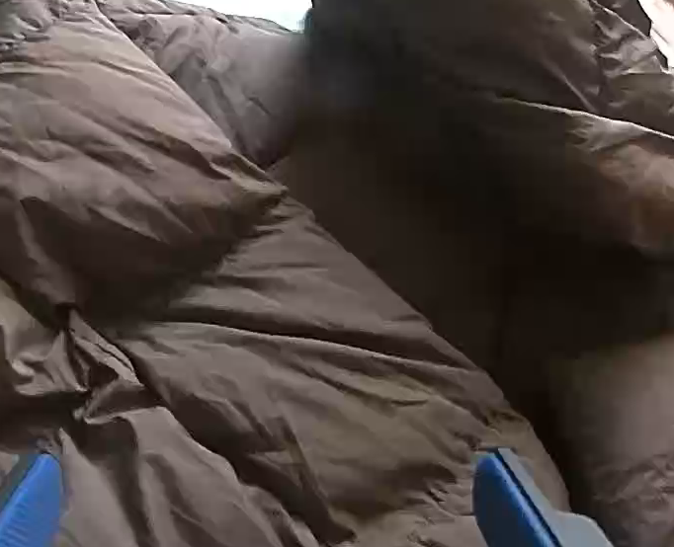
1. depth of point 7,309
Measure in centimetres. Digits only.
20.6
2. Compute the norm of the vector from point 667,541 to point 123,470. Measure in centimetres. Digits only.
24.4
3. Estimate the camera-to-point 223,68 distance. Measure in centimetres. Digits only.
29.8
